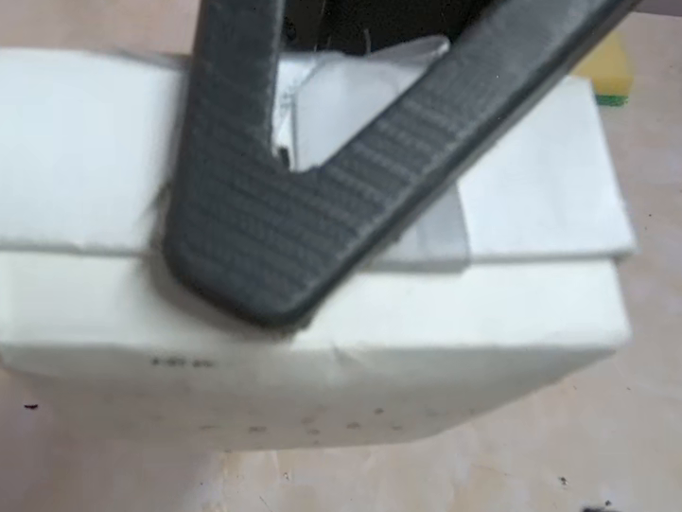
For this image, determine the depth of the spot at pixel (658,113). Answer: 0.449 meters
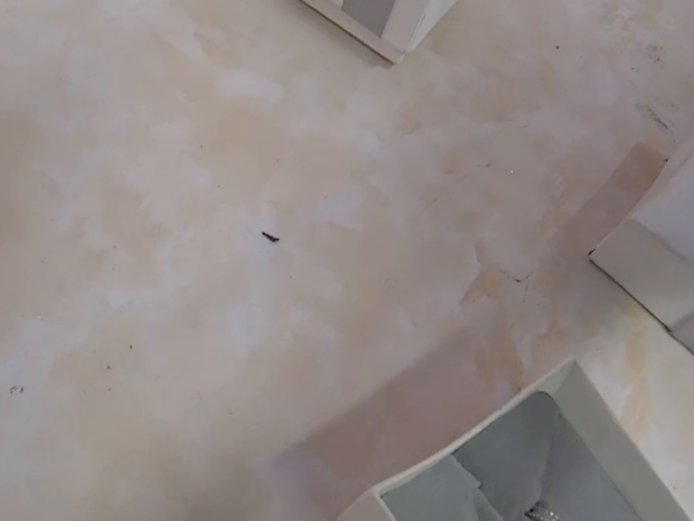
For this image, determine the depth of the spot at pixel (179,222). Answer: 0.208 meters
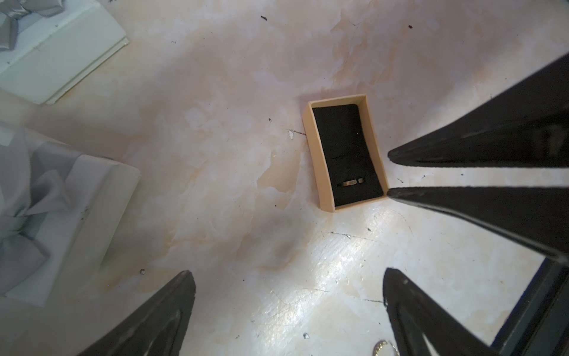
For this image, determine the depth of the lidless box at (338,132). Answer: 0.158 meters
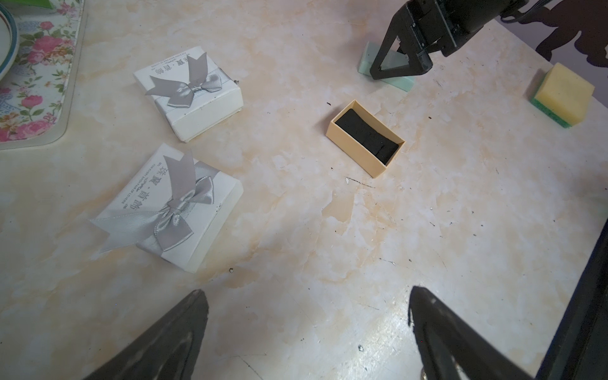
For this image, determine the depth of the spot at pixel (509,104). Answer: 0.349 meters
